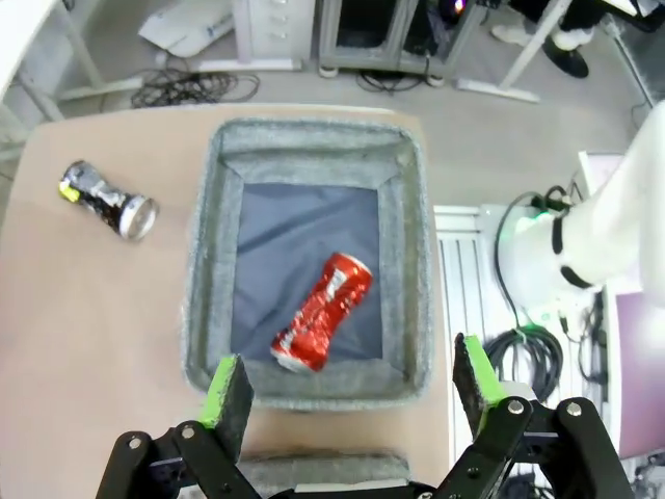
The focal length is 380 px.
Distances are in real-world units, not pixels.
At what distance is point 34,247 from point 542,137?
195.5 cm

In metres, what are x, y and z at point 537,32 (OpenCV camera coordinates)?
(0.863, -0.935, 1.225)

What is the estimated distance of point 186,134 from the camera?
45.0 centimetres

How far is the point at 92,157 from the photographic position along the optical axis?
16.87 inches

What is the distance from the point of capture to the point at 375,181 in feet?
1.466

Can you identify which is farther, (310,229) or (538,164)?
(538,164)

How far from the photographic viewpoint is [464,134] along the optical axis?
153.8 centimetres

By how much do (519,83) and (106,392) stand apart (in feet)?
6.894

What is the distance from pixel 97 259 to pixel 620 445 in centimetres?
88.4

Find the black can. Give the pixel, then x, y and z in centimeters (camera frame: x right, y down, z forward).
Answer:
(109,201), at (-24.7, -6.0, 36.5)

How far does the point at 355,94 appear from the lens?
1538mm

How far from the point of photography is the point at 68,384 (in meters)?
0.349

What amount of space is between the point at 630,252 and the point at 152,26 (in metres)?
2.002

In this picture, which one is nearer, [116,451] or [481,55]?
[116,451]

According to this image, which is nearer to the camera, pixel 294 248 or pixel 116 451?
pixel 116 451

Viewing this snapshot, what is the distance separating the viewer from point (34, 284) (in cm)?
37.4

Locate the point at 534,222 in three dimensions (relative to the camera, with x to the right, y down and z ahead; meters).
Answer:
(0.327, -0.052, 0.550)

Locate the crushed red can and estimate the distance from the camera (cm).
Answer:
(323, 313), 36.7 cm

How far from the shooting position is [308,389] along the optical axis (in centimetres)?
36.9

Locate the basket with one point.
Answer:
[410,270]
